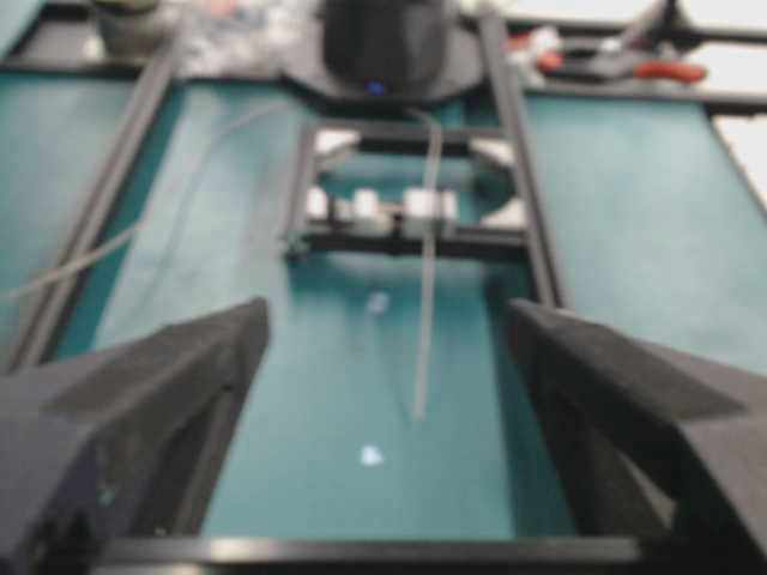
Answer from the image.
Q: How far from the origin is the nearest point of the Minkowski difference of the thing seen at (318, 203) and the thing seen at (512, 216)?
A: 10.3cm
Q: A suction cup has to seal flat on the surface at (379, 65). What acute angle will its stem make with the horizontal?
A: 2 deg
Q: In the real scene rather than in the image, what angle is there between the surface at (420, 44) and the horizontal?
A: 88 deg
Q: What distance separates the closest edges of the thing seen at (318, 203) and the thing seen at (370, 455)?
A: 16.1cm
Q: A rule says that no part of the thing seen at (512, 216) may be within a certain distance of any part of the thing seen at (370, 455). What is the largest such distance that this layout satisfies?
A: 17.7cm
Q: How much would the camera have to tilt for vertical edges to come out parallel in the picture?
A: 41 deg
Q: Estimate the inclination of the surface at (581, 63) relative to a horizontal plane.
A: 8 deg
